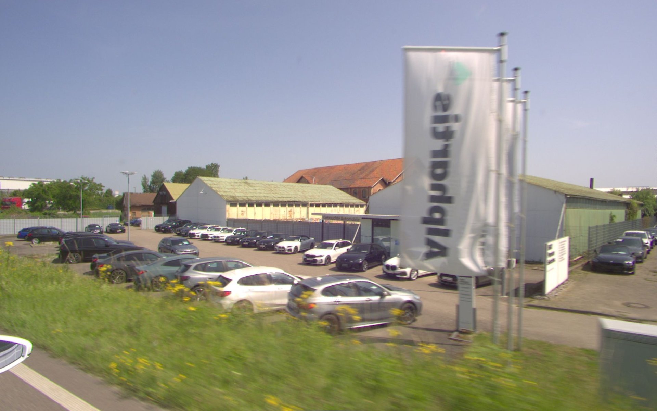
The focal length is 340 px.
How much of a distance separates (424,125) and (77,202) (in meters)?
90.9

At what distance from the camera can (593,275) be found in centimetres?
1774

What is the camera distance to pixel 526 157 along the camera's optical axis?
7.99m

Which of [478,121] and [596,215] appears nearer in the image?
[478,121]

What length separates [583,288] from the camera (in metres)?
15.0

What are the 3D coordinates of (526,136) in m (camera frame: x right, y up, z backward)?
(4.67, 1.70, -7.95)

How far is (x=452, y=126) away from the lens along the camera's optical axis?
535 centimetres

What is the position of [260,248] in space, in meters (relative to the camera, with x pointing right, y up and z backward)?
(-6.15, -3.20, -30.45)

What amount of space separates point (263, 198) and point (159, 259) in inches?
1425

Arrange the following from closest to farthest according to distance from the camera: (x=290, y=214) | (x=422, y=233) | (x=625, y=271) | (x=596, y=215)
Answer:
(x=422, y=233) → (x=625, y=271) → (x=596, y=215) → (x=290, y=214)

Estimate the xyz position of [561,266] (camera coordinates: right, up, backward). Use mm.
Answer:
(10536, -2381, -15241)

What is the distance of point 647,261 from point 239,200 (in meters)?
42.2

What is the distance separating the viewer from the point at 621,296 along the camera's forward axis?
1366 centimetres

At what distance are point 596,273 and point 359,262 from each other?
1290 cm

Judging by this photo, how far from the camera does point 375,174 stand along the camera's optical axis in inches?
2998

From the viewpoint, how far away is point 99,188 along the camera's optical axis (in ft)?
261

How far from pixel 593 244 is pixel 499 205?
867 inches

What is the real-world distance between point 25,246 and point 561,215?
147 ft

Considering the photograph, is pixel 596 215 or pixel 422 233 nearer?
pixel 422 233

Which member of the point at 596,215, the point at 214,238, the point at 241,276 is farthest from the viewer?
the point at 214,238

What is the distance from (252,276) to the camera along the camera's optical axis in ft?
36.2

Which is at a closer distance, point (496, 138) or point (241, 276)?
point (496, 138)

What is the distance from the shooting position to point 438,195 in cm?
564
